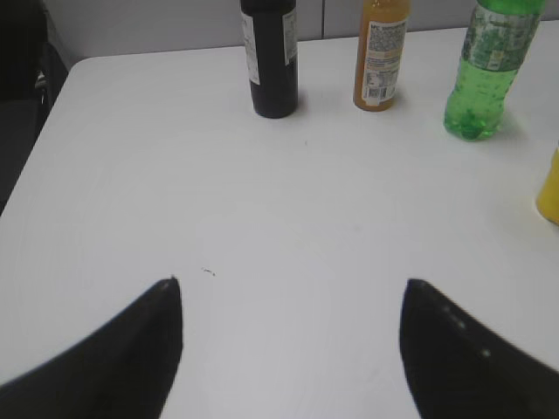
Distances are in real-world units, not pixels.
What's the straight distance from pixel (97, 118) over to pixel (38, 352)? approximately 304 mm
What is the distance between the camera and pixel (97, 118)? approximately 546 mm
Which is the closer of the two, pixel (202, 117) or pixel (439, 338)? pixel (439, 338)
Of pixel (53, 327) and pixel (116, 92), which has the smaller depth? pixel (53, 327)
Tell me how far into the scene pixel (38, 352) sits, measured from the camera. approximately 344 mm
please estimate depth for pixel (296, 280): approximately 377 mm
